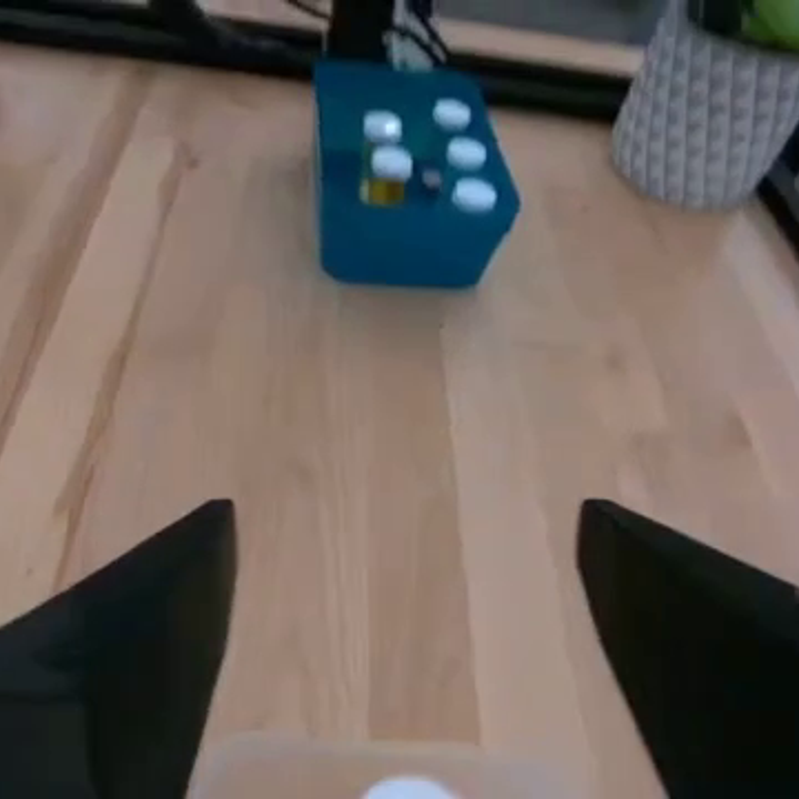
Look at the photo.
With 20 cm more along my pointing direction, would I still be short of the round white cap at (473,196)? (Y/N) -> Y
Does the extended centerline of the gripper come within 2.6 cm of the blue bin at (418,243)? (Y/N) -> N
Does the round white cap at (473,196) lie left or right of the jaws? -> right
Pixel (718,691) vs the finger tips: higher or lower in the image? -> lower
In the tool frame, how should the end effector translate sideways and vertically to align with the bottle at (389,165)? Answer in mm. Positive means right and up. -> 22, 37
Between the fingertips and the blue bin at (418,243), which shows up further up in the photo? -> the blue bin at (418,243)
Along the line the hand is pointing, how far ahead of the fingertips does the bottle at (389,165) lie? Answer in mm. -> 388
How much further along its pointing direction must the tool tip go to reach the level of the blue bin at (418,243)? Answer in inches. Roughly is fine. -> 14
